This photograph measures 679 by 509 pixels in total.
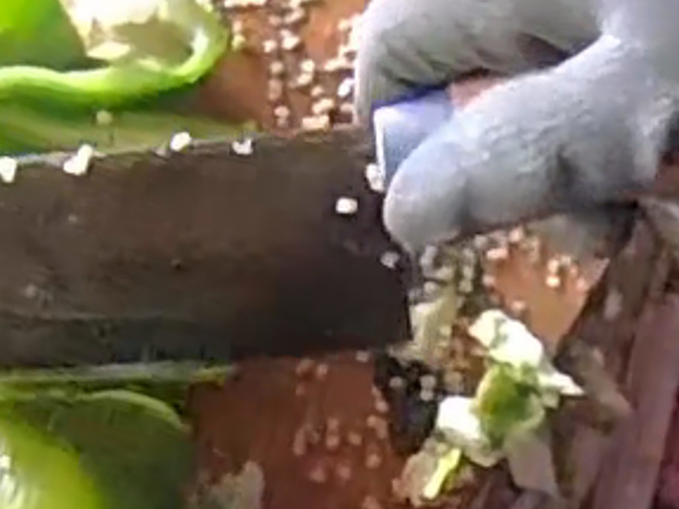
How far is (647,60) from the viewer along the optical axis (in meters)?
0.24

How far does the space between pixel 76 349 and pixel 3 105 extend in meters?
0.09

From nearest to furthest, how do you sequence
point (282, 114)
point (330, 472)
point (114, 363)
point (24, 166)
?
1. point (24, 166)
2. point (114, 363)
3. point (330, 472)
4. point (282, 114)

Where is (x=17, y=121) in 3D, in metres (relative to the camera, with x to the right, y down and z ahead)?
(-0.092, -0.038, 0.391)

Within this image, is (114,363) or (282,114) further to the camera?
(282,114)

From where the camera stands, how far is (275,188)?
0.30m

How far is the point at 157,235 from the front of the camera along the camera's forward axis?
0.31 metres

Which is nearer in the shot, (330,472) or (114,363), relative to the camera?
(114,363)

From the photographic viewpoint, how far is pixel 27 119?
15.39 inches

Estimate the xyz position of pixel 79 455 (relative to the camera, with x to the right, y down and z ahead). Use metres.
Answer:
(-0.061, 0.047, 0.319)

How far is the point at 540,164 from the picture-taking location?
25.5 cm

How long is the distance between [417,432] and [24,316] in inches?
5.12

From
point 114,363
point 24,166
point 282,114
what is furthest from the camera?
point 282,114

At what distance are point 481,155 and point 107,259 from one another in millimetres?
97

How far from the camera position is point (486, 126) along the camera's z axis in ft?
0.86

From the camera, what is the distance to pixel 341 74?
45.2 centimetres

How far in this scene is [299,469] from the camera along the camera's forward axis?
395 mm

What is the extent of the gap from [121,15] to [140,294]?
11.6 cm

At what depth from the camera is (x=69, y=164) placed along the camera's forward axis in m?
0.28

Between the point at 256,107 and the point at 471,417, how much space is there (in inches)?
4.94

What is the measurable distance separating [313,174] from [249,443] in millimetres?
126

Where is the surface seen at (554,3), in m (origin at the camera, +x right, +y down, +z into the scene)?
(0.040, -0.047, 0.259)
